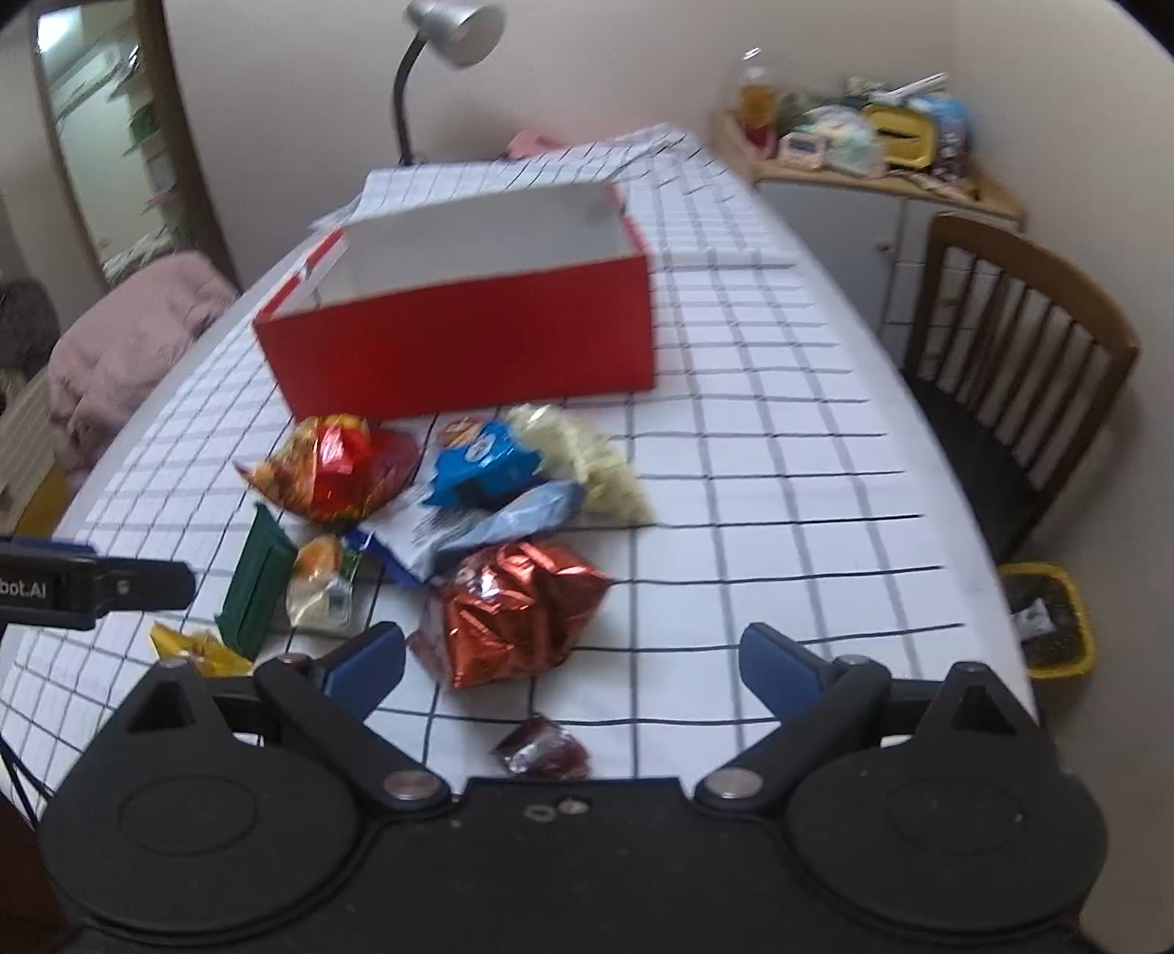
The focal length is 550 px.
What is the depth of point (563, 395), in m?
0.39
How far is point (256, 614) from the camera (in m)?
0.26
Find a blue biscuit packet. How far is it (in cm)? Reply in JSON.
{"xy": [486, 472], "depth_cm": 29.1}
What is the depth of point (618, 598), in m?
0.28
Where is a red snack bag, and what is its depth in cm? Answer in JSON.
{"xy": [336, 468], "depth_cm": 27.5}
